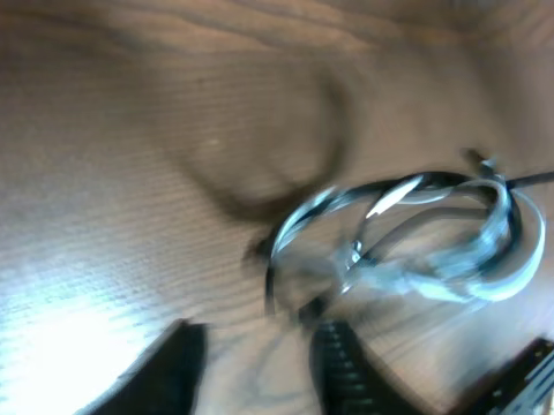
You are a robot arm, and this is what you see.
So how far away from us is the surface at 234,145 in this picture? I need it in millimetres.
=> 235
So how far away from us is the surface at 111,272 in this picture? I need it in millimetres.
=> 199
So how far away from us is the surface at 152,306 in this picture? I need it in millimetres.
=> 214
